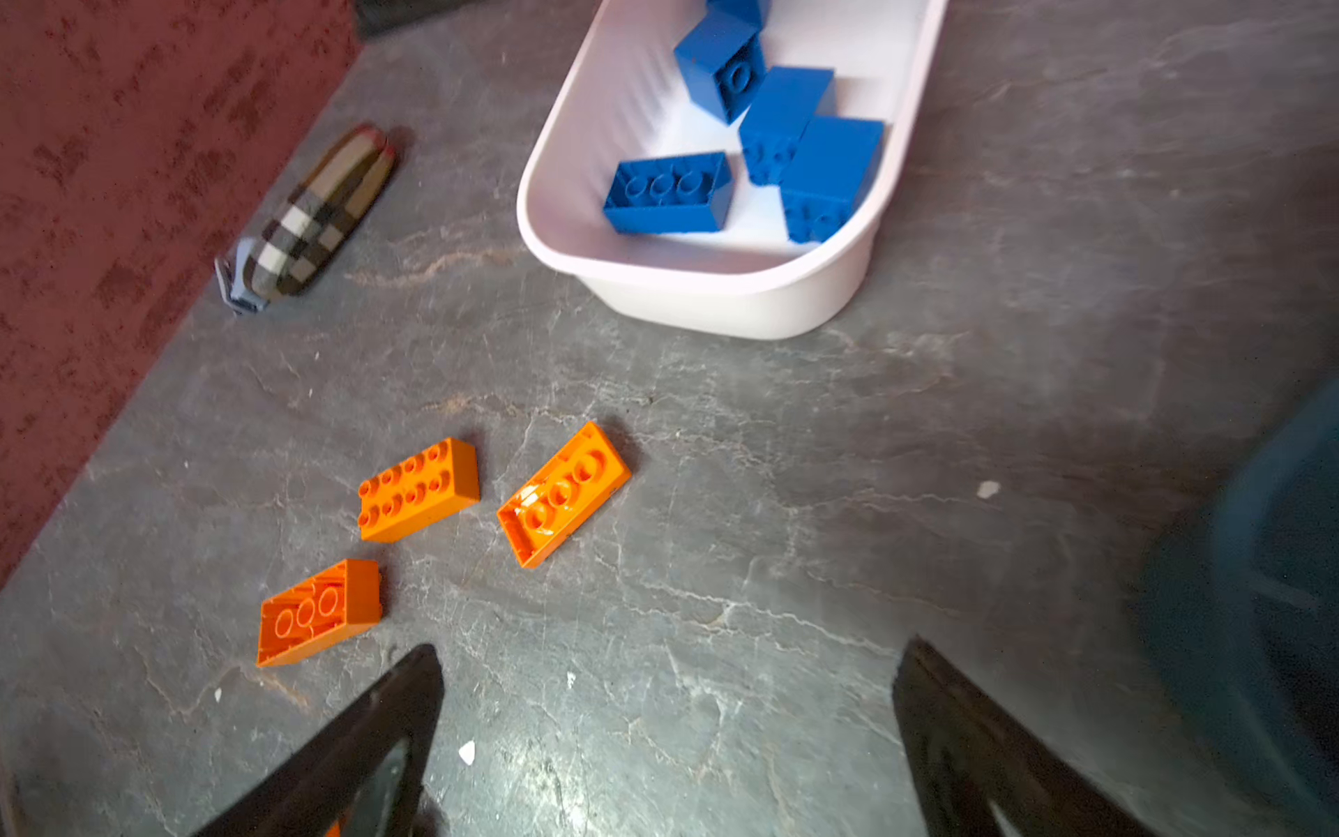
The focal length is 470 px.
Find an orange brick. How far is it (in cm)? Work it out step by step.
Position in the image: (583, 475)
Opposite edges: (511, 544), (612, 446)
Apparent size = √((612 - 511)² + (544 - 446)²) = 141 px
True size ≈ 6.6 cm
Depth = focal length × true size / apparent size = 470 × 6.6 / 141 = 22.0 cm
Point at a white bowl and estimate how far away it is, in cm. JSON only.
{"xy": [741, 283], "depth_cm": 16.0}
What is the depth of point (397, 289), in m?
0.347
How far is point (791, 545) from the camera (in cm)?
19.0
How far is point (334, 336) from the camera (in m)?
0.358
